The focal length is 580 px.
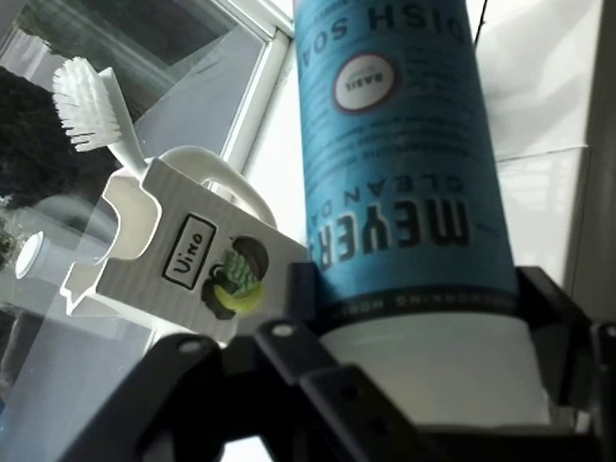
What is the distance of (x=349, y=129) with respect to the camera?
15.3cm

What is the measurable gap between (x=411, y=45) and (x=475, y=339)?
80 millimetres

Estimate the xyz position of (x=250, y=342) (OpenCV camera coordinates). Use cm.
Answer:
(-1.2, 2.4, 12.6)

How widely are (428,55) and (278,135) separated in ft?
1.84

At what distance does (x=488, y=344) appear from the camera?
13.0 centimetres

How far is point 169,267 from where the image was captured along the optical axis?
442 millimetres

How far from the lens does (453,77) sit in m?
0.16

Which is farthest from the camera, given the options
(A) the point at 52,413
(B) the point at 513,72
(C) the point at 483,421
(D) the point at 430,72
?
(A) the point at 52,413

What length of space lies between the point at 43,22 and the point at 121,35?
0.09m

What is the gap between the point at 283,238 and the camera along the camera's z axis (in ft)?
1.70

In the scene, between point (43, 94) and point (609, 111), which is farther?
point (43, 94)

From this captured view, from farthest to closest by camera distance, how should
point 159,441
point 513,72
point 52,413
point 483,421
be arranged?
point 52,413, point 513,72, point 483,421, point 159,441

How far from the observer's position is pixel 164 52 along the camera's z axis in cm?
73.8

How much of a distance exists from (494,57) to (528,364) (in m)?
0.41

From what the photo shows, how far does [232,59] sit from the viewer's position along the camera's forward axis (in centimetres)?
79.0

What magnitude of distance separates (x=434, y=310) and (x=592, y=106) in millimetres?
337

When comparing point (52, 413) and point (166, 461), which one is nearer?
point (166, 461)

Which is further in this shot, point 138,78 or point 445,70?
point 138,78

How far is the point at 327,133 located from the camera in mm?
159

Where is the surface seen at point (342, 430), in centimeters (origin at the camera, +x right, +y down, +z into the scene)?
(0.5, 3.0, 8.6)

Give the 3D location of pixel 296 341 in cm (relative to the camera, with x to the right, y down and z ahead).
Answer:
(-0.2, 2.3, 11.9)

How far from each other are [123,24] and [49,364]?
417 millimetres

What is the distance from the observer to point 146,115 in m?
0.73
